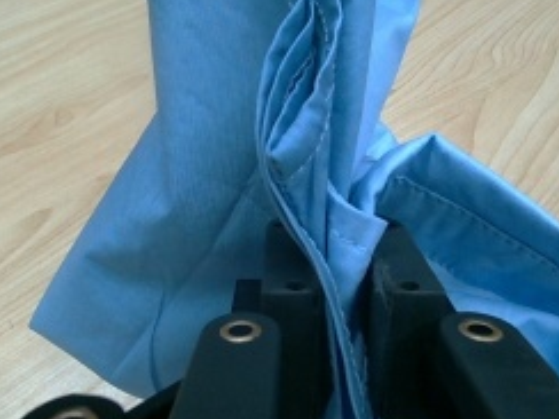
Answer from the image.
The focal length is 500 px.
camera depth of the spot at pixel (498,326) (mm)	71
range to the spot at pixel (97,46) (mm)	333
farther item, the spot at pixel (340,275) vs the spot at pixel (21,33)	spot at pixel (21,33)
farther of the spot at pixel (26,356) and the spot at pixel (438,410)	spot at pixel (26,356)
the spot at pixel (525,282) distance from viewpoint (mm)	127
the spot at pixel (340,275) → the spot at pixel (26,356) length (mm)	174
